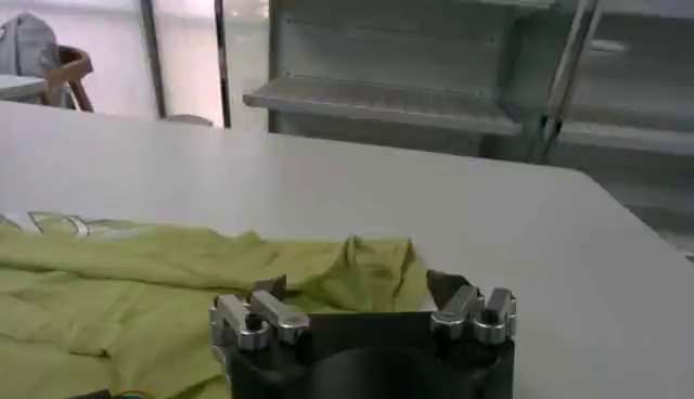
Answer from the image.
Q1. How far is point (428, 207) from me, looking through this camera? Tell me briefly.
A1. About 0.46m from the camera.

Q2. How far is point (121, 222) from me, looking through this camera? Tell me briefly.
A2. About 0.35m from the camera.

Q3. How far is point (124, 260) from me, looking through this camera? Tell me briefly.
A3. About 0.31m from the camera.

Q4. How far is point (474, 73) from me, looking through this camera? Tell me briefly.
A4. About 1.38m from the camera.

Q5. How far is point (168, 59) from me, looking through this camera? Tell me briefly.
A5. About 1.76m from the camera.

